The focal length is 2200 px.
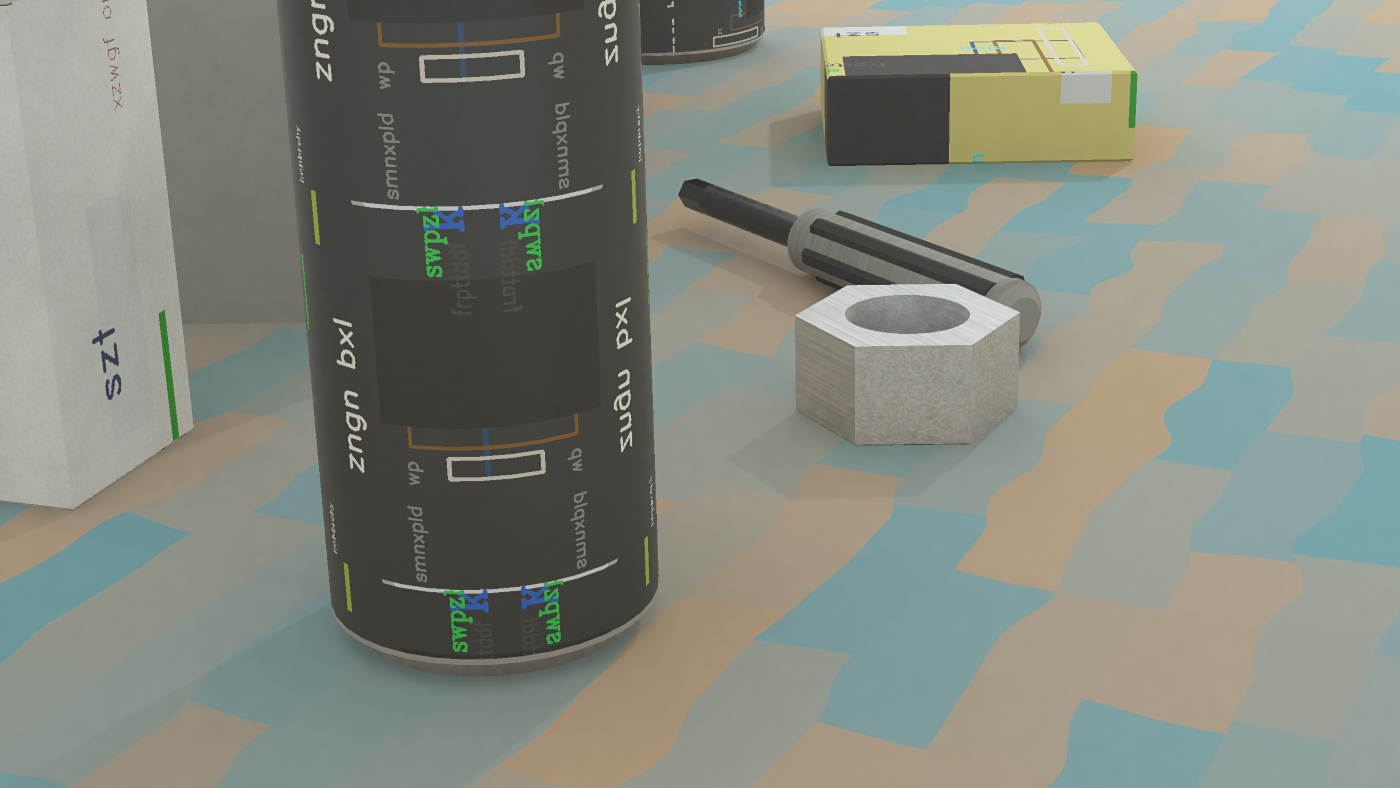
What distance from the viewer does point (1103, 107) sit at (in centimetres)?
61.7

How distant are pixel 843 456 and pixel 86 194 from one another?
0.15 metres

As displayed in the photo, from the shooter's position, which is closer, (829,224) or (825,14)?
(829,224)

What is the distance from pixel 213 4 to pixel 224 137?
0.097 feet

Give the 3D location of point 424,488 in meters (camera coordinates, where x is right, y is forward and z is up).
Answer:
(-0.041, 0.324, -0.014)

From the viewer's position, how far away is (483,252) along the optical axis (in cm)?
31.1

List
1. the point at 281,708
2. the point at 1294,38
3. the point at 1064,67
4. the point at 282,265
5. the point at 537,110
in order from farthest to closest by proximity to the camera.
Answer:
the point at 1294,38 → the point at 1064,67 → the point at 282,265 → the point at 281,708 → the point at 537,110

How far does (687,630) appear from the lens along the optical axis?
0.35 m

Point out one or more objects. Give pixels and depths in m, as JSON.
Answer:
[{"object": "box", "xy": [975, 95], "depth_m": 0.617}]

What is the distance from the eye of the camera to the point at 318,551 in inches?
15.11

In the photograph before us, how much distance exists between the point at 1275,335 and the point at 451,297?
23.2 centimetres

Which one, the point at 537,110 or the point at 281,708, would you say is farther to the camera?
the point at 281,708

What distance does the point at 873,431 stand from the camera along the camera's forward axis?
0.42m

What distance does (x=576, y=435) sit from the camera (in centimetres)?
32.6

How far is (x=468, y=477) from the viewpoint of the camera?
323 mm

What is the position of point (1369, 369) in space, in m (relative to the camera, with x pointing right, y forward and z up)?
(0.140, 0.458, 0.005)

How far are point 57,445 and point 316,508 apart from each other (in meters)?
0.05

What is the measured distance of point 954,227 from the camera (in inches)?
22.23
